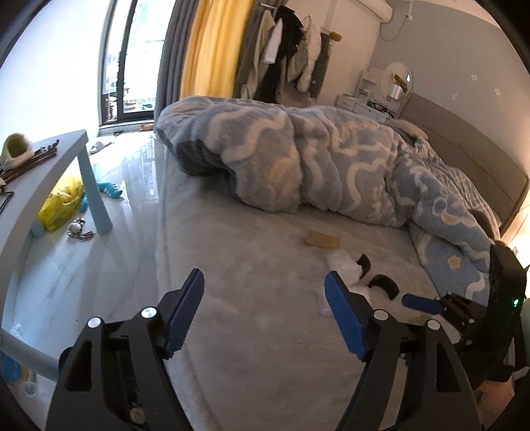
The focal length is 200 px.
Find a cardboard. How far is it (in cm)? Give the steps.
Pixel: (323, 239)
Edges: (304, 236), (340, 244)
Apparent size = √((340 - 304)² + (244 - 236)²) = 37 px
True size ≈ 5.5 cm
Distance from the camera = focal length × true size / apparent size = 200 × 5.5 / 37 = 29.7 cm
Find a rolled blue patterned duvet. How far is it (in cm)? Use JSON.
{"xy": [331, 156], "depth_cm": 34.1}
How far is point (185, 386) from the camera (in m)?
0.128
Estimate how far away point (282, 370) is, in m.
0.149
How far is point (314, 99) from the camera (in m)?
1.754
